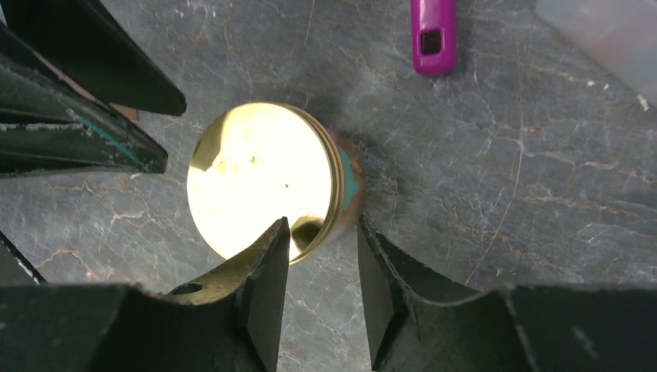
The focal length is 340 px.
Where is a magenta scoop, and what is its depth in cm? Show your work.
Position in the image: (441, 17)
Edge pixels: (412, 37), (456, 36)
Apparent size = sqrt((456 - 412)^2 + (37 - 36)^2) = 44 px
Real size: about 2.3 cm
Depth = focal length * real size / apparent size = 340 * 2.3 / 44 = 17.8 cm
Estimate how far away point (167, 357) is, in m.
0.041
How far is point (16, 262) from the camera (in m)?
0.339
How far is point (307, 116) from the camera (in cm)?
16.8
